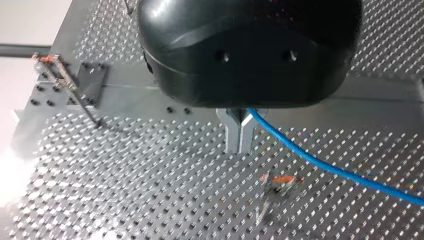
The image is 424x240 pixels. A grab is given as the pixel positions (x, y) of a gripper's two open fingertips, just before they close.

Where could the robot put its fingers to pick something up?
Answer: [[49, 90], [64, 50]]

